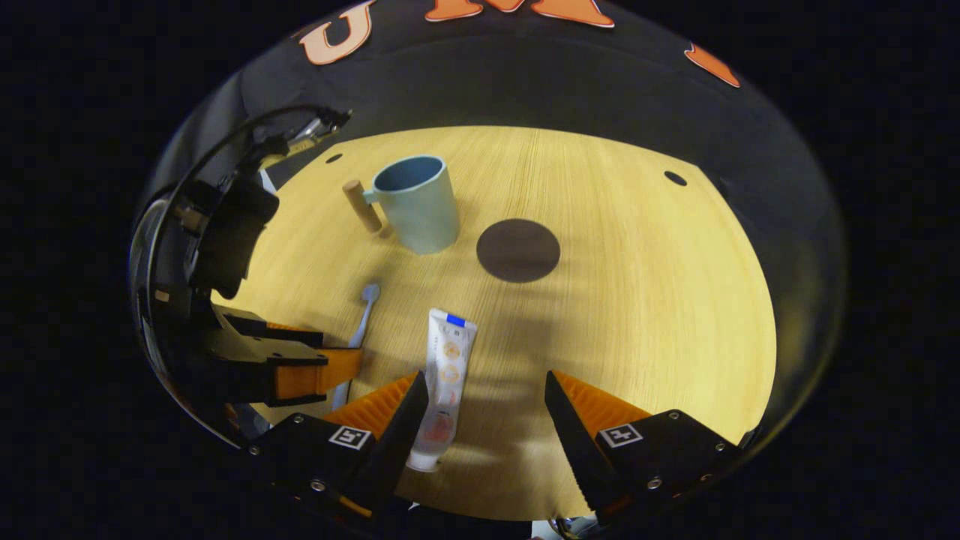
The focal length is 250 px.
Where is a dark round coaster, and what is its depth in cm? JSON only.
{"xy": [518, 246], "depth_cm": 27.1}
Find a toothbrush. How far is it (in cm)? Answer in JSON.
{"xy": [371, 291], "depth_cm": 26.5}
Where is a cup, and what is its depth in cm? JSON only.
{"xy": [411, 192], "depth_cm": 19.5}
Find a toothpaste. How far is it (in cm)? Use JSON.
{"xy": [441, 417], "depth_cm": 16.9}
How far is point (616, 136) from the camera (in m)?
0.388
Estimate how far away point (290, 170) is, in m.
0.649
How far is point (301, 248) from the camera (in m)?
0.334
